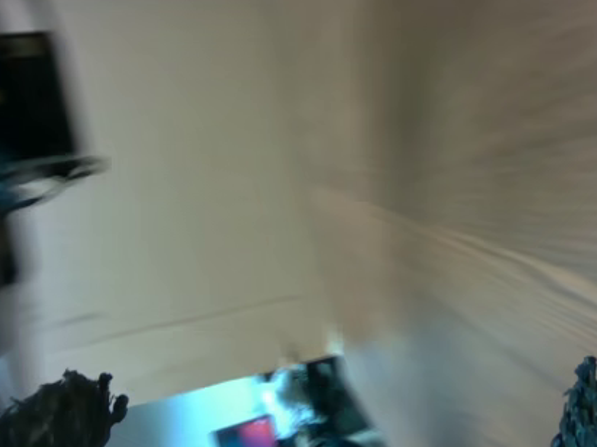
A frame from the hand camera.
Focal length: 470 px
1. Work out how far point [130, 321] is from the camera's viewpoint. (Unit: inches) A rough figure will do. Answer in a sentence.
The z-distance from the camera to point [130, 321] is 38 inches.
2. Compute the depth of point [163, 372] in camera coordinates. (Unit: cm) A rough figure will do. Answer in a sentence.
Along the camera's viewing axis, point [163, 372] is 100 centimeters out.
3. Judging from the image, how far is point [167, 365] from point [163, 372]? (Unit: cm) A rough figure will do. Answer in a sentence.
The actual distance between point [167, 365] and point [163, 372] is close to 2 centimeters.
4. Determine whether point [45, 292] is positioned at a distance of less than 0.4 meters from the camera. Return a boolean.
false
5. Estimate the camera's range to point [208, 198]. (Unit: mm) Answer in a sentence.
In camera coordinates, point [208, 198] has a depth of 957 millimeters.
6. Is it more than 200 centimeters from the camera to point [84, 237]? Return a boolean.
false
